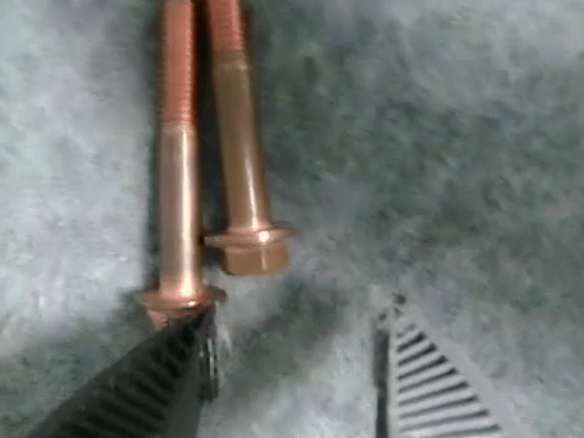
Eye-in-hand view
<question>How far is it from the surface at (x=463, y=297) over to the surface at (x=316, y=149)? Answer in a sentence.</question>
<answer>They're about 4.7 centimeters apart.</answer>
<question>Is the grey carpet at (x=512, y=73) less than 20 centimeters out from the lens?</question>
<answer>Yes</answer>
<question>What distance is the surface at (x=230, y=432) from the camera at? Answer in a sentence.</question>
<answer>The surface at (x=230, y=432) sits about 14.0 centimeters away.</answer>
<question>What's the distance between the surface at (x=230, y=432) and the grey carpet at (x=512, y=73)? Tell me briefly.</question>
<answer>~10.2 centimeters</answer>
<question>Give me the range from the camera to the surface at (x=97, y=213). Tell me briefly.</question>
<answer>Somewhere near 12.8 centimeters.</answer>
